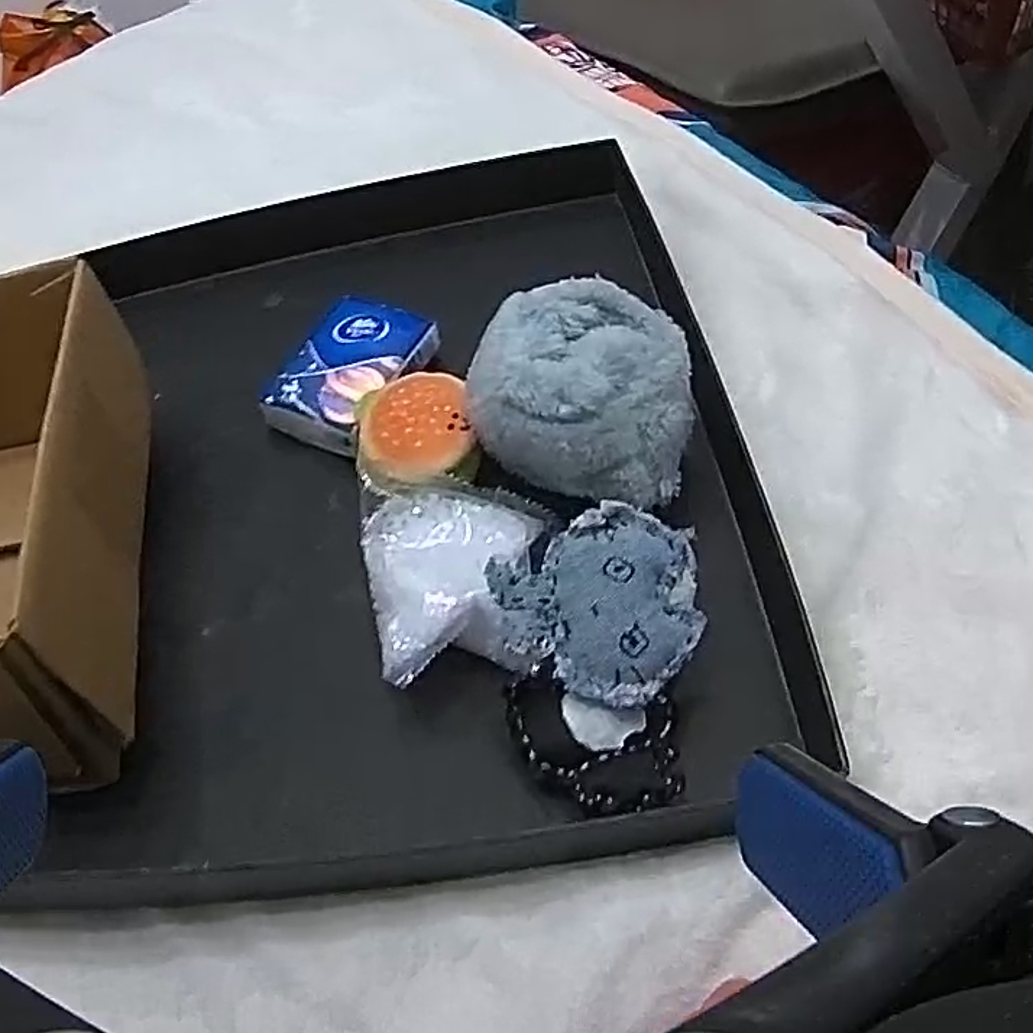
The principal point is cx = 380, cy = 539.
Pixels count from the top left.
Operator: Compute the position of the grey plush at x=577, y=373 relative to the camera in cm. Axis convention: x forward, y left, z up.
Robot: (34.1, -6.2, 3.8)
